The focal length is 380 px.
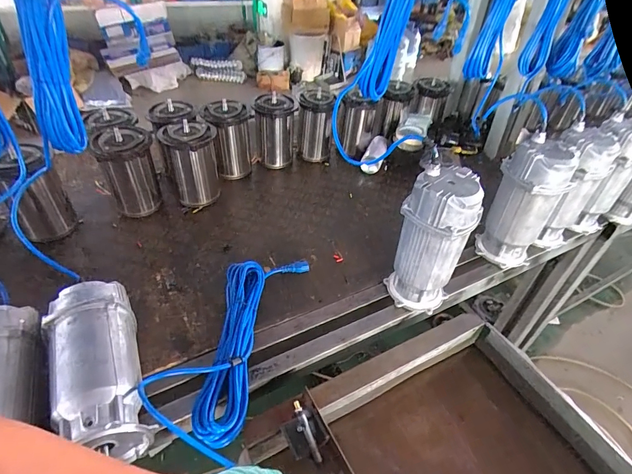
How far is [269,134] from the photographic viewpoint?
1.173m

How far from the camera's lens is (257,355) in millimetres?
735

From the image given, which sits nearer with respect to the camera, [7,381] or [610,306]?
[7,381]

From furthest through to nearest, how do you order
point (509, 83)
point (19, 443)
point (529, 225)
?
1. point (509, 83)
2. point (529, 225)
3. point (19, 443)

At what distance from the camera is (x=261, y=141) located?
48.07 inches

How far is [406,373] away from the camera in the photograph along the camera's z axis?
2.560 ft

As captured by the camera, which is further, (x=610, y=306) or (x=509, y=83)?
(x=610, y=306)

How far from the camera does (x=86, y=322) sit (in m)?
0.611

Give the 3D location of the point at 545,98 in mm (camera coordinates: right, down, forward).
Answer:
(752, -454, 1233)

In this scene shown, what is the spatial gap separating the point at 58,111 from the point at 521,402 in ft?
3.503

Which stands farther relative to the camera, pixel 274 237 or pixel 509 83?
pixel 509 83

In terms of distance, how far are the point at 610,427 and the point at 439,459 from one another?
1216 mm

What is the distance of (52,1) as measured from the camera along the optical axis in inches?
20.76

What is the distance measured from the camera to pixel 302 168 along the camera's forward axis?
4.192 ft

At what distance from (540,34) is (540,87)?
17.2cm

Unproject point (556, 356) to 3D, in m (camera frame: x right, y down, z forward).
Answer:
(1.104, 0.550, 1.723)

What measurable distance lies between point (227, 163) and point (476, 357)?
88.3 centimetres

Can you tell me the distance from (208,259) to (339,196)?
1.630 ft

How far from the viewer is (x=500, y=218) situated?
92.1 centimetres

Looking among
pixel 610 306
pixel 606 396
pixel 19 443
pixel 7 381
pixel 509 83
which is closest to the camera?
pixel 19 443

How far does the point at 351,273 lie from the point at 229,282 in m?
0.292

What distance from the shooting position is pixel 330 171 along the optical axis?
1.180 m

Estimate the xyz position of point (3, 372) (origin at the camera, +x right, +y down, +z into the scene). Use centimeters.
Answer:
(-47.2, 20.5, 56.8)
